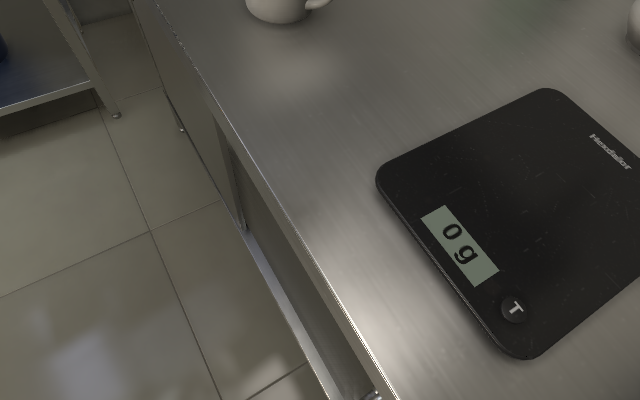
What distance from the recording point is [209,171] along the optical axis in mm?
1115

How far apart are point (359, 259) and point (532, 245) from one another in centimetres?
12.7

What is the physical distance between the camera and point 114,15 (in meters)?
1.734

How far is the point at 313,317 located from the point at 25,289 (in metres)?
0.938

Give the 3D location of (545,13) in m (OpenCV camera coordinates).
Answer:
(0.269, -0.223, 0.454)

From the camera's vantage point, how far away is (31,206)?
125.5cm

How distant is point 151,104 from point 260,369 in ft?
3.548

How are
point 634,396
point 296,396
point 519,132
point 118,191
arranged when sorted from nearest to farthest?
point 634,396 < point 519,132 < point 296,396 < point 118,191

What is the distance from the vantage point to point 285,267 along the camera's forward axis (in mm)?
783

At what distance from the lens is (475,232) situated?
0.923ft

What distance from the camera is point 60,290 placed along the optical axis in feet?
3.706

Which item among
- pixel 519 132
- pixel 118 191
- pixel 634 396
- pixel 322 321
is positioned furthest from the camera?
pixel 118 191

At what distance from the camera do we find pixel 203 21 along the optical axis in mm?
404

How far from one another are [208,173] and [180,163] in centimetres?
30.7

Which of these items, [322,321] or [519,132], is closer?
[519,132]

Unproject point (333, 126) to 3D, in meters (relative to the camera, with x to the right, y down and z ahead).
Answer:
(0.012, -0.067, 0.345)

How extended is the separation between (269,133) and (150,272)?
1006mm

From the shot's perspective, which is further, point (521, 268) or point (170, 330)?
point (170, 330)

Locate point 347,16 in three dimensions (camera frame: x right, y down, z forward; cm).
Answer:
(3.1, -20.5, 42.5)

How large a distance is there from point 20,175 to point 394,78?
56.78 inches

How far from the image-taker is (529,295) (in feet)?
0.853

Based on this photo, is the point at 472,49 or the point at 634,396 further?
the point at 472,49

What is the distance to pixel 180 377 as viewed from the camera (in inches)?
40.89
